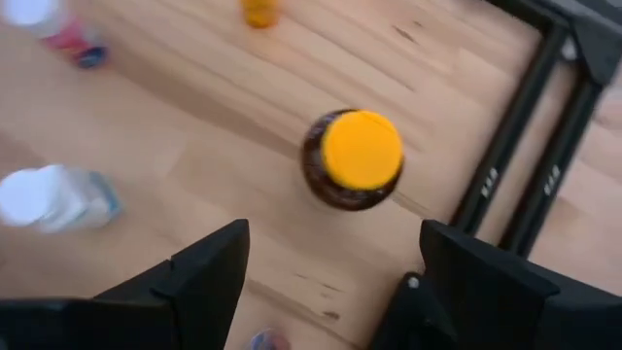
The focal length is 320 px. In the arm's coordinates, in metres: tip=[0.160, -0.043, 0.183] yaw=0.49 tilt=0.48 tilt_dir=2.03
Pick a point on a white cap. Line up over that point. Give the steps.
White cap: pixel (26, 188)
Spot straight below the gripper: (316, 220)
Offset right in the picture: about -0.208 m
Offset up in the picture: about 0.024 m
Picture right, in the arm's axes = (cos(yaw), sin(yaw)) = (cos(0.49), sin(0.49)) = (0.882, 0.471)
Picture up, in the arm's axes = (-sin(yaw), cos(yaw)) = (-0.471, 0.882)
Move = offset right * picture right + offset up * picture up = -0.208 * (0.882, 0.471) + 0.024 * (-0.471, 0.882) = (-0.195, -0.077) m
Target = tip + move = (0.160, -0.043) + (-0.195, -0.077) = (-0.035, -0.120) m
Length of the move = sqrt((-0.195)^2 + (-0.077)^2) = 0.210 m
Lined up before moving (within 0.02 m)? 0.210 >= 0.02, so no
